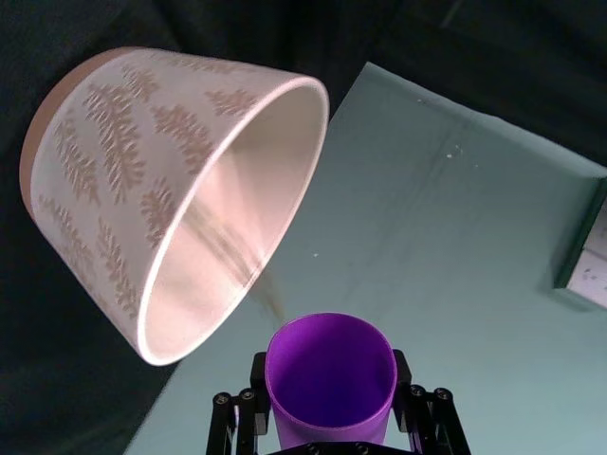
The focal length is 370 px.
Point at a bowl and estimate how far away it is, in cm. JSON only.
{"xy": [115, 181], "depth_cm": 11.6}
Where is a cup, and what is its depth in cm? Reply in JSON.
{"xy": [331, 374], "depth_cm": 16.9}
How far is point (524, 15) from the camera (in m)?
0.629
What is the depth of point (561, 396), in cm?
67.6
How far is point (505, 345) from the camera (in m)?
0.697
